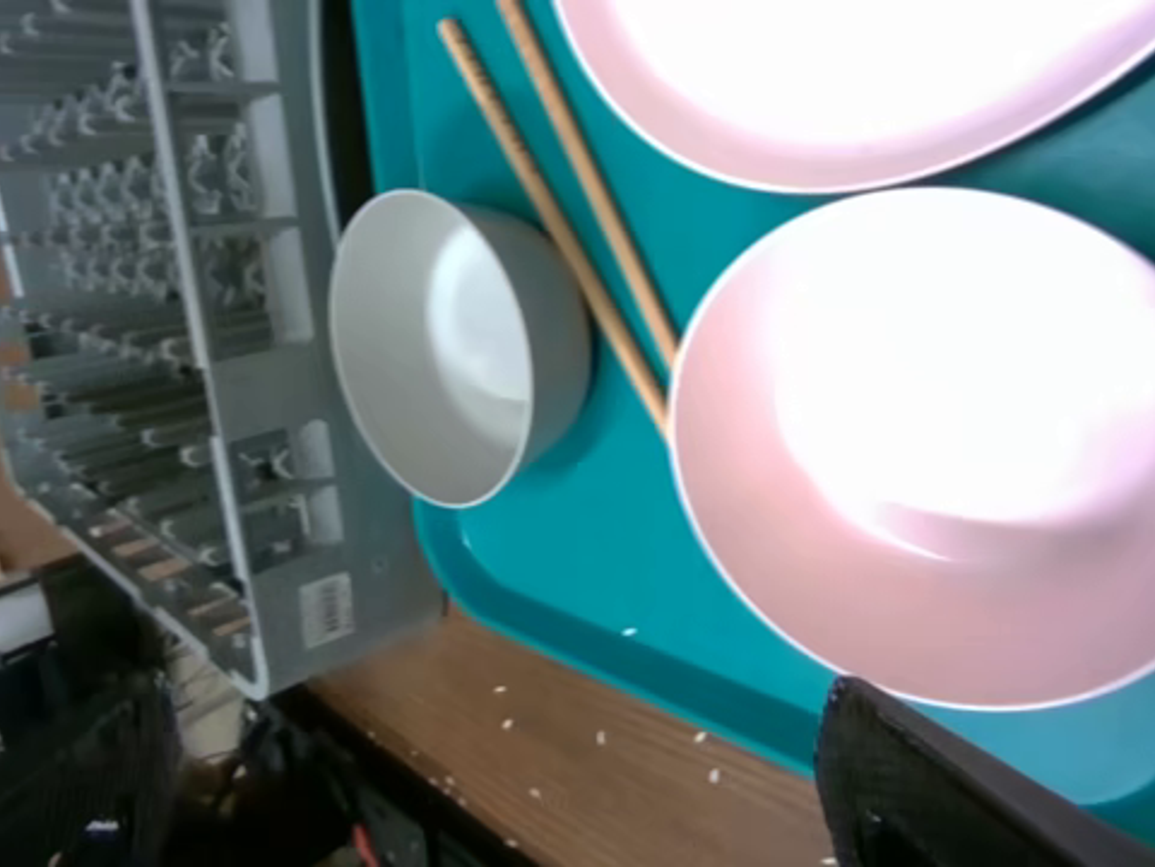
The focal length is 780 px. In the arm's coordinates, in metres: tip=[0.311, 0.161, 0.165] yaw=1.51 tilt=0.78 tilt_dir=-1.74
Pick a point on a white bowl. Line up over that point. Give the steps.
White bowl: at (460, 338)
Spot straight below the gripper: (941, 410)
Gap right in the image ≈ -0.193 m
Gap up in the image ≈ -0.016 m (measured in the arm's xy plane; from this camera angle, the point appears above the landing spot)
Image right, in the arm's axes = (cos(yaw), sin(yaw)) = (cos(1.51), sin(1.51)) = (0.061, 0.998)
Image up, in the arm's axes = (-sin(yaw), cos(yaw)) = (-0.998, 0.061)
Move = gap right × image right + gap up × image up = -0.193 × (0.061, 0.998) + (-0.016) × (-0.998, 0.061) = (0.004, -0.194) m
New position = tip + move = (0.311, 0.161) + (0.004, -0.194) = (0.315, -0.033) m
Distance to move = √(0.004² + (-0.194)²) = 0.194 m
Lined up before moving (within 0.02 m)? 0.194 ≥ 0.02, so no
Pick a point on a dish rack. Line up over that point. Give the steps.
Dish rack: at (208, 297)
Spot straight below the gripper: (941, 410)
Gap right in the image ≈ -0.247 m
Gap up in the image ≈ 0.006 m
Image right, in the arm's axes = (cos(yaw), sin(yaw)) = (cos(1.51), sin(1.51)) = (0.061, 0.998)
Image up, in the arm's axes = (-sin(yaw), cos(yaw)) = (-0.998, 0.061)
Move = gap right × image right + gap up × image up = -0.247 × (0.061, 0.998) + 0.006 × (-0.998, 0.061) = (-0.021, -0.246) m
New position = tip + move = (0.311, 0.161) + (-0.021, -0.246) = (0.290, -0.085) m
Distance to move = √((-0.021)² + (-0.246)²) = 0.247 m
Lined up before moving (within 0.02 m)? 0.247 ≥ 0.02, so no
